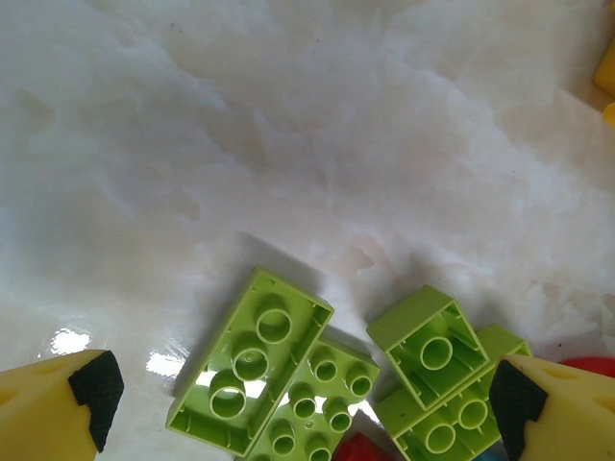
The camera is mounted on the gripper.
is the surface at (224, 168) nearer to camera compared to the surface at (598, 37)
yes
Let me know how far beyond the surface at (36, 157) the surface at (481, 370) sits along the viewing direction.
about 2.3 centimetres
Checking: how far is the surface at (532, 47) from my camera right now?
about 15.1 centimetres
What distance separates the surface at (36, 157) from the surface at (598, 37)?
about 21.9 centimetres
